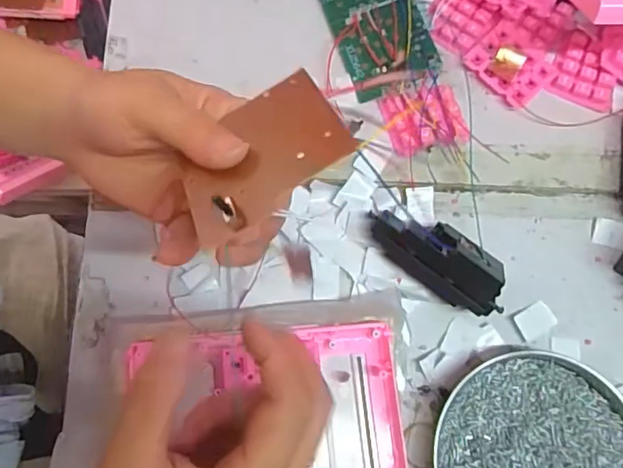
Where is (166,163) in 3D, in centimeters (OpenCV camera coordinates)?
(-7.6, -3.7, 27.1)

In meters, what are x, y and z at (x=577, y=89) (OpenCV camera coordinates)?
(0.206, -0.113, 0.434)

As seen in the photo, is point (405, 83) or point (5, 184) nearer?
point (405, 83)

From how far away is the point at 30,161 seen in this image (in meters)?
0.623

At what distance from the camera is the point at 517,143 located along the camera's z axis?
42.4 cm

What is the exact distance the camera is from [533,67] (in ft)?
1.413

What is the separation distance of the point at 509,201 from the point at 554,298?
0.077 m

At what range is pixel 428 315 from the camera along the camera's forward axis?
391 millimetres

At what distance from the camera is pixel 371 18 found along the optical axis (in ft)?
1.395

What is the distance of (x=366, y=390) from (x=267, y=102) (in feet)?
0.640

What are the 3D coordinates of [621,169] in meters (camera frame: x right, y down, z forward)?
(0.233, -0.049, 0.426)

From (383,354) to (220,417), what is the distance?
0.133m

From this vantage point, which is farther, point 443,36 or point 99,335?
point 443,36

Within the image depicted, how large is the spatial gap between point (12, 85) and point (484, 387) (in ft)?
1.144

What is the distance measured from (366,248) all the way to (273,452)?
208 millimetres

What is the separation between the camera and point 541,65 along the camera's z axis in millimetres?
434

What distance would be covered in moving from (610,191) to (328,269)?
222mm

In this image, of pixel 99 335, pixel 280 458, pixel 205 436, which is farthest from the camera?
pixel 99 335

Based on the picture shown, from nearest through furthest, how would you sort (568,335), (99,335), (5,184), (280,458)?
(280,458)
(99,335)
(568,335)
(5,184)

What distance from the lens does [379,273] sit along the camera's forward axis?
0.387m

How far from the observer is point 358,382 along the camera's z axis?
344 millimetres

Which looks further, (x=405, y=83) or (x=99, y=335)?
(x=405, y=83)

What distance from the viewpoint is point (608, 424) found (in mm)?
369
